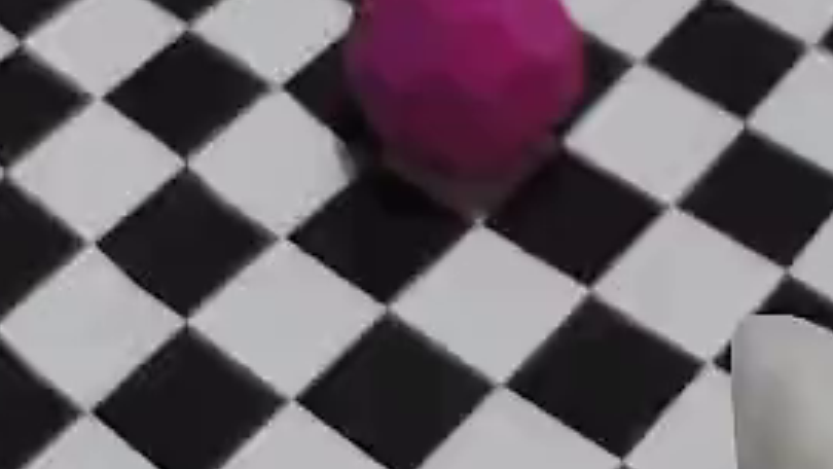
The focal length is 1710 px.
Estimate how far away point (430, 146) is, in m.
0.236
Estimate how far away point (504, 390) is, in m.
0.225
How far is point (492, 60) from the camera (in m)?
0.230
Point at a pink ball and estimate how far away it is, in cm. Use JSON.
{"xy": [461, 44], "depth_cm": 22.9}
